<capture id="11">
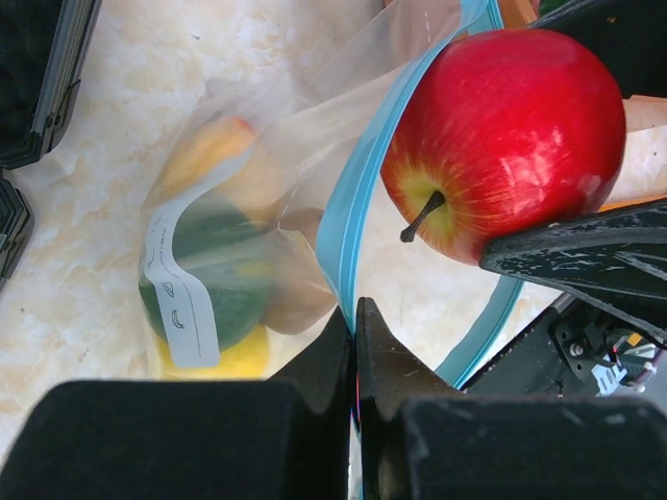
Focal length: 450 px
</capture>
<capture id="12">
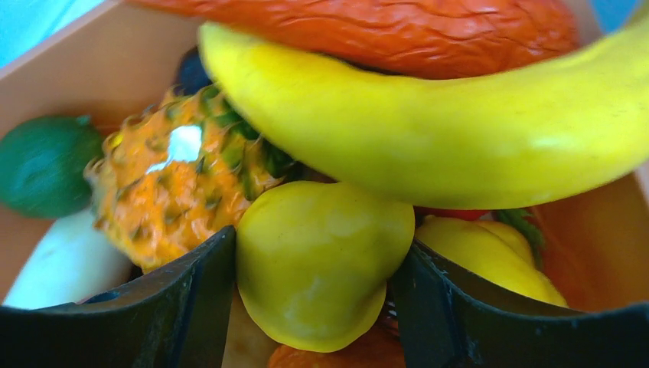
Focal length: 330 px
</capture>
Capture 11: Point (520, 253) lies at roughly 0.124m from the camera.
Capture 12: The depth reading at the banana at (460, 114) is 0.090m.
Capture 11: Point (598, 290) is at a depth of 0.131m.
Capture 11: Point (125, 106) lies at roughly 0.313m from the camera.
